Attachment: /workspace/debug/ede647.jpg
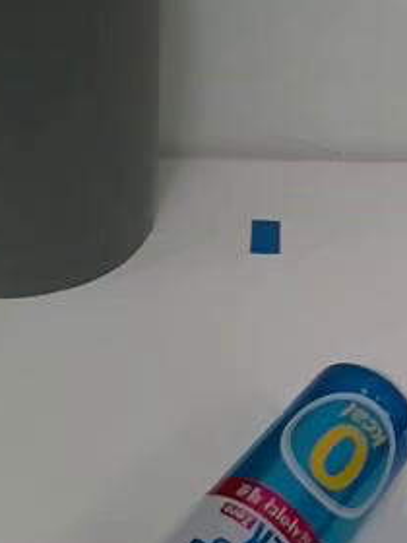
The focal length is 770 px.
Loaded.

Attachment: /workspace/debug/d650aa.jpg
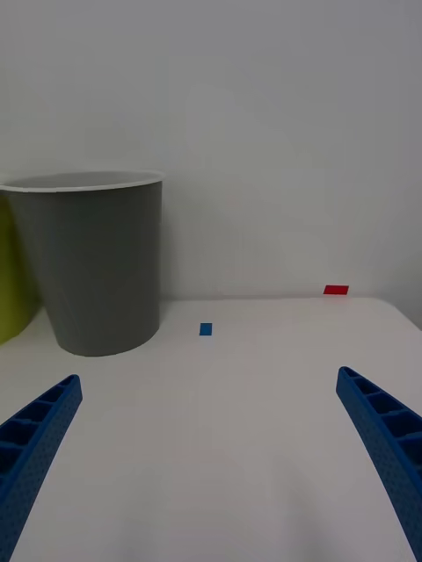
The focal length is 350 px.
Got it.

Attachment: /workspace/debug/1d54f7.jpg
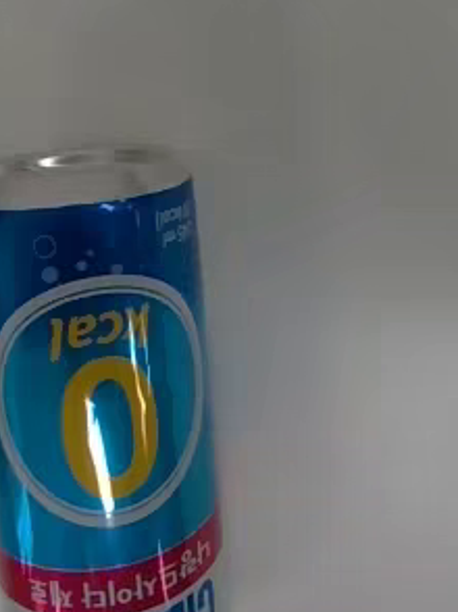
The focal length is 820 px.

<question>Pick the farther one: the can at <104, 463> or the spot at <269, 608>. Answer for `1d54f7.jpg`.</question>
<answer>the spot at <269, 608></answer>
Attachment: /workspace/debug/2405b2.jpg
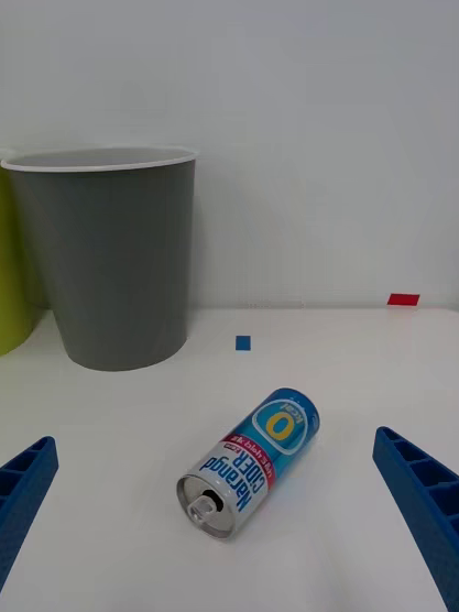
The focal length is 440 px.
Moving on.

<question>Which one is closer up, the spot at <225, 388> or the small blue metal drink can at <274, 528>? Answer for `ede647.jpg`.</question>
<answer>the small blue metal drink can at <274, 528></answer>
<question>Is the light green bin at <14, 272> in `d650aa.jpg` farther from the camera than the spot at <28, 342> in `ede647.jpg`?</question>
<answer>yep</answer>
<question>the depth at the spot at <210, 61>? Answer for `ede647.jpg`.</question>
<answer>542 millimeters</answer>
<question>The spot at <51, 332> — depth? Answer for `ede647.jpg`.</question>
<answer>422 millimeters</answer>
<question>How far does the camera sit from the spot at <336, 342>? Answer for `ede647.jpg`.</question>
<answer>413 millimeters</answer>
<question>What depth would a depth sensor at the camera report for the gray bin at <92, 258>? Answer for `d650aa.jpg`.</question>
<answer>411 millimeters</answer>
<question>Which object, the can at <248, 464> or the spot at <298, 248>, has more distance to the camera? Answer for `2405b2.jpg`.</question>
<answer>the spot at <298, 248></answer>
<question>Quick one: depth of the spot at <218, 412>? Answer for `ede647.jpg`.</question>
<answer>374 millimeters</answer>
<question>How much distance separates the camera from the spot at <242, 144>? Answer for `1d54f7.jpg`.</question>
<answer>194 millimeters</answer>
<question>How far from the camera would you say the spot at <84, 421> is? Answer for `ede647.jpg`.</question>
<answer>371 millimeters</answer>
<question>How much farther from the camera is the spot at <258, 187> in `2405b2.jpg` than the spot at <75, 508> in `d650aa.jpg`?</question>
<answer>308 millimeters</answer>
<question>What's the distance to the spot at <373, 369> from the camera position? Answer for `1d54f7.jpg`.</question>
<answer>207 millimeters</answer>
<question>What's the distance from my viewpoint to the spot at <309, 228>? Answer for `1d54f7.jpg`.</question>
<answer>198 millimeters</answer>
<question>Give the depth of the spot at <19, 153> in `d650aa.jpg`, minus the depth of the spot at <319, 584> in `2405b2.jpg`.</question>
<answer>262 millimeters</answer>
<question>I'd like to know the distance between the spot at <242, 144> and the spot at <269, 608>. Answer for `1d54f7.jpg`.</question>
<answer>124 millimeters</answer>
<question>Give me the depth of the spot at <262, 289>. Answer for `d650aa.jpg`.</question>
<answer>638 millimeters</answer>
